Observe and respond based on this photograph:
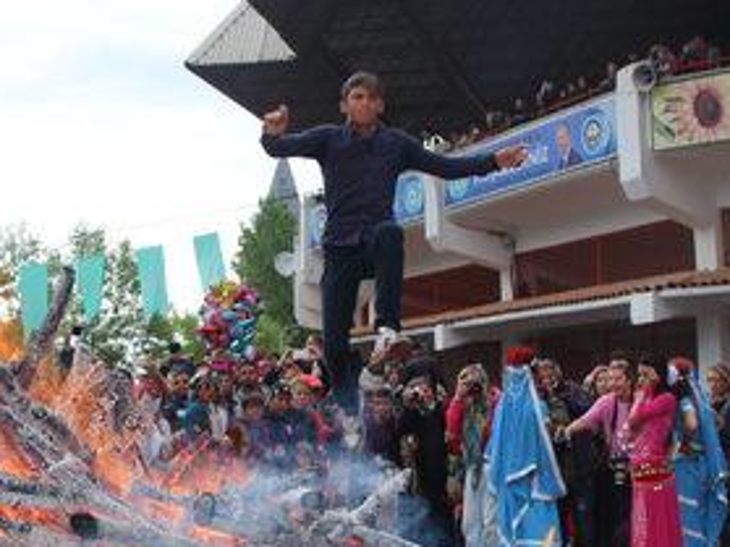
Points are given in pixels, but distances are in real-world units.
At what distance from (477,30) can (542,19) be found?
1438mm

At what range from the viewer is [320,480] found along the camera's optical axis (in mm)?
7625

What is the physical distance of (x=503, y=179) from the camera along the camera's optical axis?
2490 centimetres

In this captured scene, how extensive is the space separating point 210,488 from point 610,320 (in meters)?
18.6

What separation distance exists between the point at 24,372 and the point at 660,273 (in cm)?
1813

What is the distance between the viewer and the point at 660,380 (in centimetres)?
1062

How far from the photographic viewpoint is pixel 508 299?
27634 millimetres

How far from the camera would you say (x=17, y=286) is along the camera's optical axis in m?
25.4

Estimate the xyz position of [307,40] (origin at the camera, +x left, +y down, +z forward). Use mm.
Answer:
(1389, -5490, 31404)

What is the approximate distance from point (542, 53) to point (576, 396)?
63.4 feet

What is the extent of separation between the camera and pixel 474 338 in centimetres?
2816

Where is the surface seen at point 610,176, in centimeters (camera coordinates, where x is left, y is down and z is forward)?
(-426, -167, 2376)

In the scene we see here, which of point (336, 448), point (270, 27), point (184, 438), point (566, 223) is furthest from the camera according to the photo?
point (270, 27)

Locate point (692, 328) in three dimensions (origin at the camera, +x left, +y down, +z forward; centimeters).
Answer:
(-558, 97, 2337)

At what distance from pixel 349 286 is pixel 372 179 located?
0.58 metres

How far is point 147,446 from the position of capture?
9.16 meters

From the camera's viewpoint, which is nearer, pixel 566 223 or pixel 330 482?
pixel 330 482

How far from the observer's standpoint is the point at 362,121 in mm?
7155

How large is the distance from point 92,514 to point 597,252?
20.2 meters

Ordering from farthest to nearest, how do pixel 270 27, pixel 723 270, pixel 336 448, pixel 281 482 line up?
pixel 270 27 → pixel 723 270 → pixel 336 448 → pixel 281 482

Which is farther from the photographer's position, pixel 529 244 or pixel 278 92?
pixel 278 92

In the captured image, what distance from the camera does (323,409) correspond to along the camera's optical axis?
9.08 m

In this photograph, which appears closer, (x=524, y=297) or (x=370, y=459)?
(x=370, y=459)
